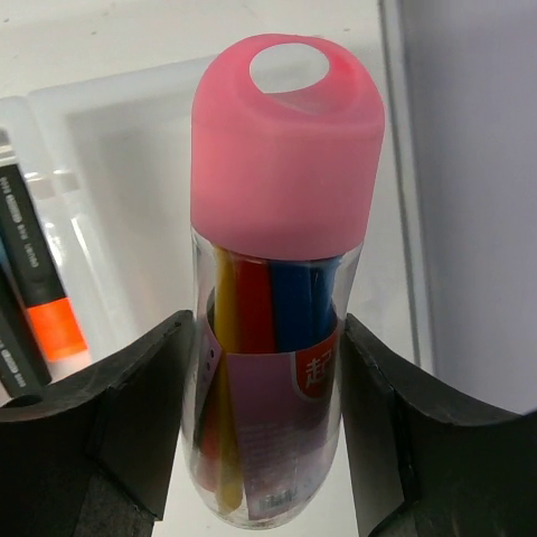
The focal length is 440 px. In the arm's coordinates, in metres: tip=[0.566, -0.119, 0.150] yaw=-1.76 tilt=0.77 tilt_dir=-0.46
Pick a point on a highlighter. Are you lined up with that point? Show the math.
Highlighter: at (48, 307)
Where the gripper would land if lowered straight down: (263, 321)
Error right in the picture ≈ -0.094 m
Error up in the picture ≈ -0.015 m (measured parallel to the ground, though from here the point appears above the landing spot)
Picture right, in the arm's axes = (cos(yaw), sin(yaw)) = (cos(-1.76), sin(-1.76)) = (-0.188, -0.982)
Picture up, in the arm's axes = (-sin(yaw), cos(yaw)) = (0.982, -0.188)
Move = error right × picture right + error up × picture up = -0.094 × (-0.188, -0.982) + (-0.015) × (0.982, -0.188) = (0.003, 0.095) m
Target = tip + move = (0.566, -0.119) + (0.003, 0.095) = (0.569, -0.024) m
Distance to move = √(0.003² + 0.095²) = 0.095 m
Lined up (within 0.02 m)? 0.095 ≥ 0.02, so no
